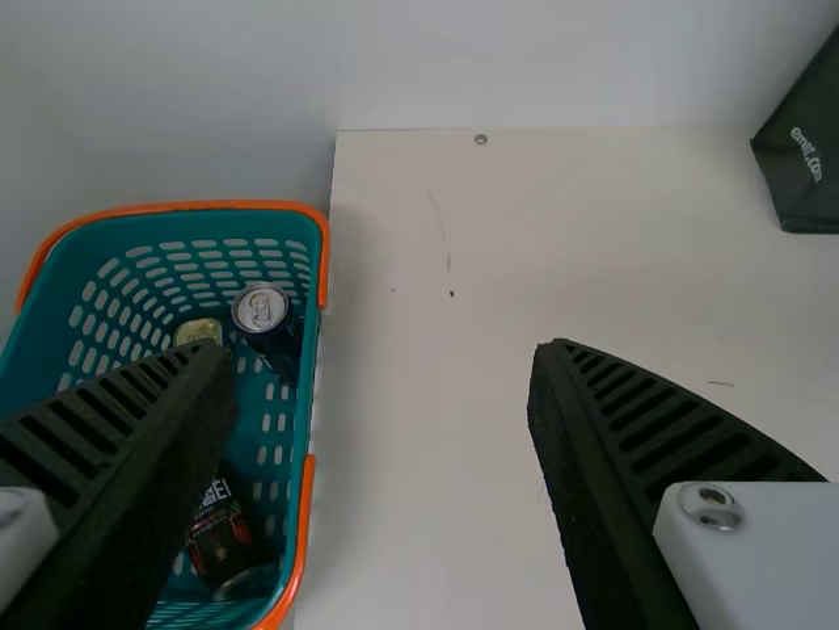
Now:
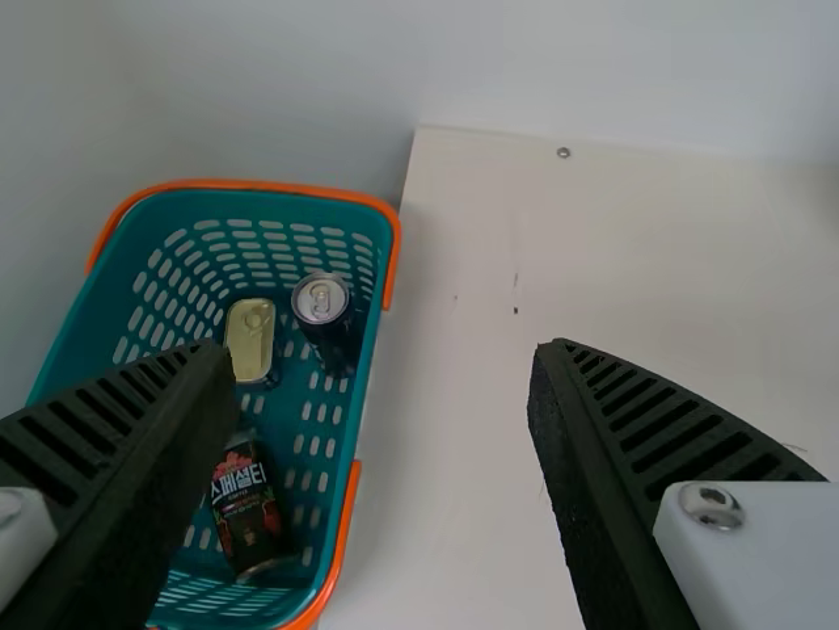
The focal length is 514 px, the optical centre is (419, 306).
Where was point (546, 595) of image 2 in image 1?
[509, 557]
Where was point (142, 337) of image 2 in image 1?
[86, 371]
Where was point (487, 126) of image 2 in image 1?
[405, 123]
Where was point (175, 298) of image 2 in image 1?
[116, 329]
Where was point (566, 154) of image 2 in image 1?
[484, 140]
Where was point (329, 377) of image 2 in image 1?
[285, 386]
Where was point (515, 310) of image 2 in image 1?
[452, 294]
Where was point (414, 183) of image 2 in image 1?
[341, 185]
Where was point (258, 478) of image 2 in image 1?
[223, 493]
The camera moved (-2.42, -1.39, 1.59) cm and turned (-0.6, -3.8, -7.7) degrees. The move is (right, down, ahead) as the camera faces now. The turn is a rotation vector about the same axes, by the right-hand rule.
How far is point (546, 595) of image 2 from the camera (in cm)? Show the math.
Match in image 1: (509, 557)
Lens distortion: small
With the camera's turn undone = (509, 557) rotated by (0.6, 3.8, 7.7) degrees = (509, 565)
Disparity in x = 509 - 546 = -37 px
Pixels from centre = 509 - 419 = 90 px
Depth = (focal length * move right - pixels from centre * move ahead) / disparity = (514 * (-2.42) - 90 * 1.59) / (-37) = (-1243.88 - 143.1) / (-37) = -1386.98 / (-37) = 37.5 cm
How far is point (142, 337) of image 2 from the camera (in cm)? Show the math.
Match in image 1: (86, 371)
Lens distortion: small
With the camera's turn undone = (86, 371) rotated by (0.6, 3.8, 7.7) degrees = (128, 322)
Disparity in y = 322 - 337 = -15 px
Pixels from centre = 322 - 306 = 16 px
Depth = (focal length * move down - pixels from centre * move ahead) / disparity = (514 * (-1.39) - 16 * 1.59) / (-15) = (-714.46 - 25.44) / (-15) = -739.9 / (-15) = 49.3 cm
